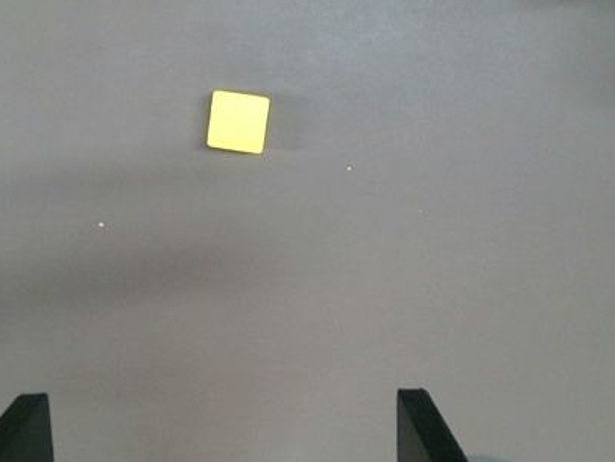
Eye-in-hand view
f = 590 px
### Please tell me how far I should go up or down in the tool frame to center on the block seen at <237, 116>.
8.1 cm up

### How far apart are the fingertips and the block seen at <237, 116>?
36.9 cm

